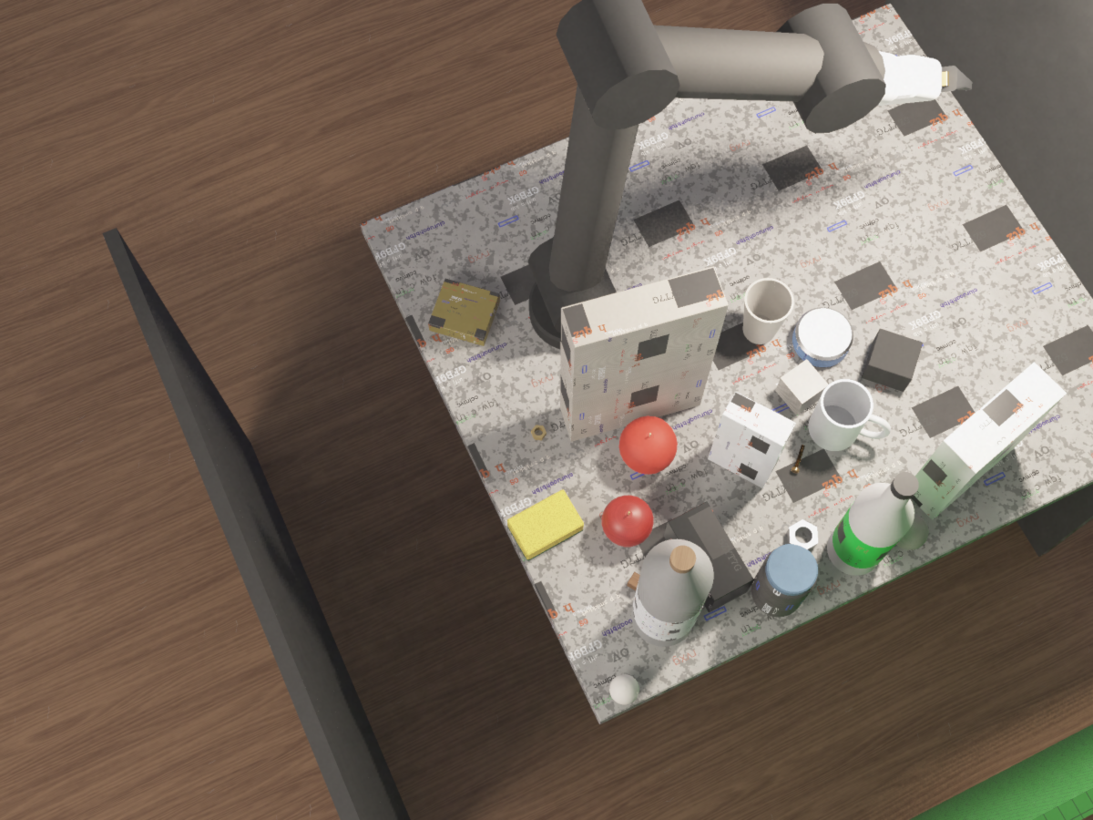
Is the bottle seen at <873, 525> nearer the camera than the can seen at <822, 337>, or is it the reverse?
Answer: bottle
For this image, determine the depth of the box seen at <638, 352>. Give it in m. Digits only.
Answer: 1.72
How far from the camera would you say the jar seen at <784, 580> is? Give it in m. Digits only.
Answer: 1.76
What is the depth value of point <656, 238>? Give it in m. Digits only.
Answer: 2.09
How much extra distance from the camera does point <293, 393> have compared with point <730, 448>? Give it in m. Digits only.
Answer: 0.83
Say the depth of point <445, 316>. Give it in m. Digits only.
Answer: 2.01
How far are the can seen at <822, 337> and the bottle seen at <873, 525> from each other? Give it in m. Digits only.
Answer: 0.37
